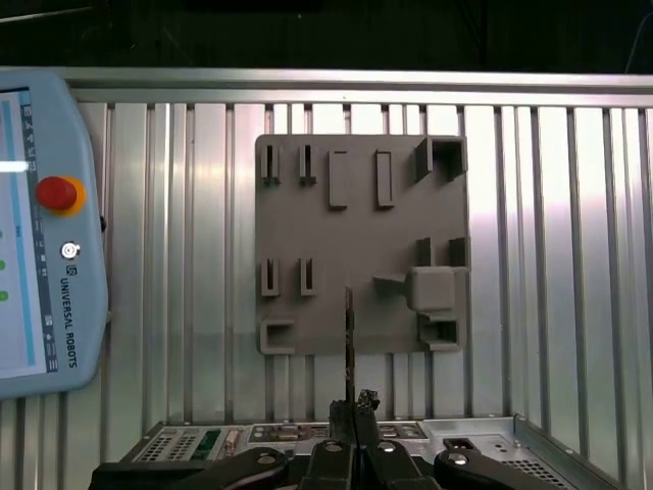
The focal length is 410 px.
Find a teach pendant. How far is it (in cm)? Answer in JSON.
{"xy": [41, 234], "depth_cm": 35.8}
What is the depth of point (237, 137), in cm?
40.4
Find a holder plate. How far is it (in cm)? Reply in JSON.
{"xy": [357, 234], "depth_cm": 39.8}
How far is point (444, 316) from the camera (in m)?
0.360
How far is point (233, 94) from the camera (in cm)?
40.6
